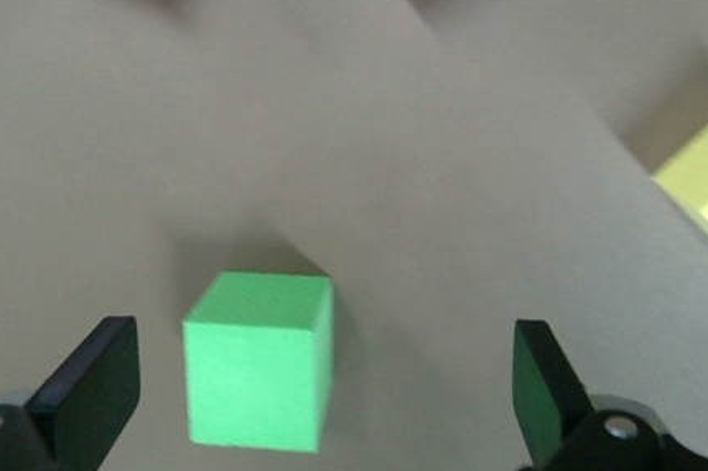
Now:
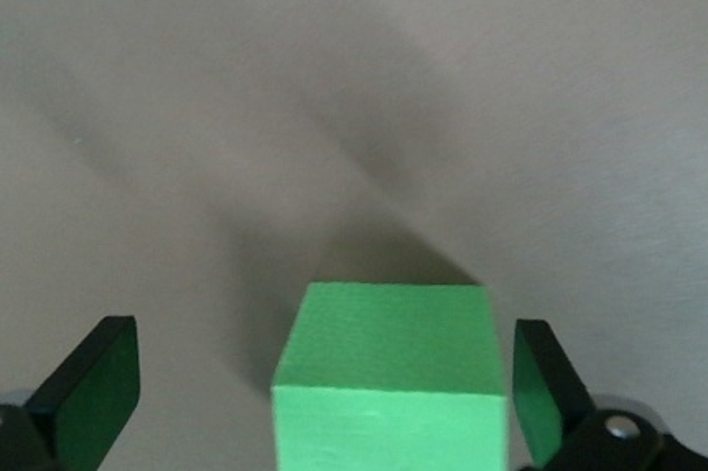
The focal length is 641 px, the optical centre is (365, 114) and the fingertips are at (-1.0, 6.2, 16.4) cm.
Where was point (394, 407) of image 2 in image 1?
[254, 338]
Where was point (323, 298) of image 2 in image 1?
[228, 281]
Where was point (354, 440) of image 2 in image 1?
[231, 357]
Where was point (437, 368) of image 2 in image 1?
[282, 317]
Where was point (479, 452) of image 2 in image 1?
[299, 364]
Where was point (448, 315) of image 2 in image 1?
[301, 291]
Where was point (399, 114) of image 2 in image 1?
[278, 167]
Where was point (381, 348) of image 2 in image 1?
[253, 307]
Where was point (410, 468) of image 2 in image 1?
[261, 374]
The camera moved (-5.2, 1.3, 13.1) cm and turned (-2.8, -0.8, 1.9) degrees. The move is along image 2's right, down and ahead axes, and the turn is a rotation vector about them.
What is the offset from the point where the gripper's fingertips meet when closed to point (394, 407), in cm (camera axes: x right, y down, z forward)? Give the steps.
Match in image 1: (254, 338)
Lens distortion: small
Corrected for the turn = (254, 338) rotated by (2.8, 0.8, -1.9) degrees = (272, 306)
Shift in x = 272 - 394 = -122 px
Pixels from centre = 272 - 365 = -93 px
Depth = (focal length * move right - pixels from centre * move ahead) / shift = (641 * (-5.2) - (-93) * 13.1) / (-122) = (-3333.2 - (-1218.3)) / (-122) = -2114.9 / (-122) = 17.3 cm
Right of the camera = (x - centre x) * depth / focal length = (394 - 365) * 17.3 / 641 = 0.8 cm
Down from the camera = (y - centre y) * depth / focal length = (407 - 114) * 17.3 / 641 = 7.9 cm
Offset = (right, down, depth) - fingertips = (0.8, 7.9, 17.3) - (-1.0, 6.2, 16.4) = (1.8, 1.7, 0.9) cm
Between the fingers? no
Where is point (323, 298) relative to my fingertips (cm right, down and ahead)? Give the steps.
Match in image 1: (228, 281)
Lens distortion: small
Corrected for the turn = (228, 281) rotated by (2.8, 0.8, -1.9) degrees = (244, 252)
Shift in x = 244 - 323 = -79 px
Pixels from centre = 244 - 365 = -121 px
Depth = (focal length * move right - pixels from centre * move ahead) / shift = (641 * (-5.2) - (-121) * 13.1) / (-79) = (-3333.2 - (-1585.1)) / (-79) = -1748.1 / (-79) = 22.1 cm
Right of the camera = (x - centre x) * depth / focal length = (323 - 365) * 22.1 / 641 = -1.4 cm
Down from the camera = (y - centre y) * depth / focal length = (298 - 114) * 22.1 / 641 = 6.3 cm
Offset = (right, down, depth) - fingertips = (-1.4, 6.3, 22.1) - (-1.0, 6.2, 16.4) = (-0.4, 0.1, 5.7) cm
Between the fingers? no
